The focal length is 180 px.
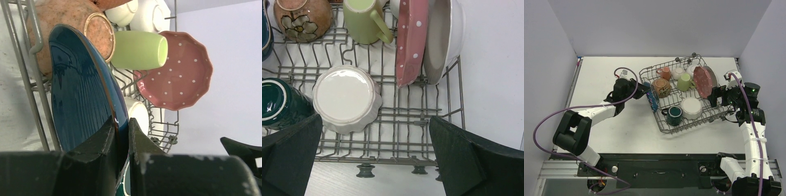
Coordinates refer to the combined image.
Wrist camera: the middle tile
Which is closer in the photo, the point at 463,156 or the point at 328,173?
the point at 463,156

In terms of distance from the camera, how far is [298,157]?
4.06 inches

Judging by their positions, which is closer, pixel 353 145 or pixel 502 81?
pixel 353 145

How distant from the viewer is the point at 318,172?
34.0cm

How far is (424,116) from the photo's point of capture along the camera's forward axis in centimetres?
37.3

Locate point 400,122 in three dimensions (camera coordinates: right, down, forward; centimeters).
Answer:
(1.4, 5.0, 36.4)

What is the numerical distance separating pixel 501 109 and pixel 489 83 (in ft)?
0.199

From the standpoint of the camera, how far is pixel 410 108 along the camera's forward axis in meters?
0.370

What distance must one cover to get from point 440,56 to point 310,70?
0.276 meters

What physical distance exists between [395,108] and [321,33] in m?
0.236

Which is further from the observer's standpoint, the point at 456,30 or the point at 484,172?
the point at 456,30

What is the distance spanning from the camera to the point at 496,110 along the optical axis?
393 mm

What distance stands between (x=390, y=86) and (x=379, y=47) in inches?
3.86

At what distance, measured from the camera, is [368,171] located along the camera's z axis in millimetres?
268

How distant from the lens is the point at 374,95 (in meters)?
0.327

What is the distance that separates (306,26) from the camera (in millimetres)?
357

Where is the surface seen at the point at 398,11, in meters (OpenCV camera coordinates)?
(0.011, -0.188, 0.387)

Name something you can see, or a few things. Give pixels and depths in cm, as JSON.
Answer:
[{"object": "white dish", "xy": [446, 36], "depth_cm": 26.0}, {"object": "upturned white bowl", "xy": [347, 98], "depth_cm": 32.1}, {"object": "dark green mug", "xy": [267, 102], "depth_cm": 26.8}]
